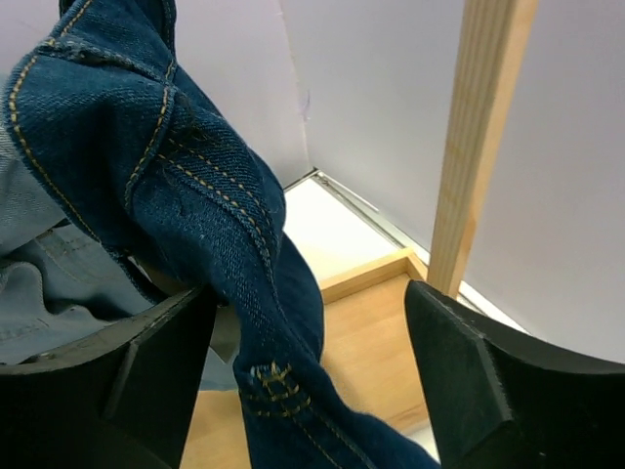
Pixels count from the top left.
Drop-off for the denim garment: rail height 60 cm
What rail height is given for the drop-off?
60 cm
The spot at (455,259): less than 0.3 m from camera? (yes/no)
no
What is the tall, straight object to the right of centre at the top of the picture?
It is a light-coloured wooden post.
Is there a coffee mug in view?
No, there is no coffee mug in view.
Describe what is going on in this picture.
A dark blue denim garment with yellow stitching hangs down in front of the camera, between two black gripper fingers. Greyish fabric is bunched behind it on the left. A light wooden frame with an upright post stands by pale walls in the background.
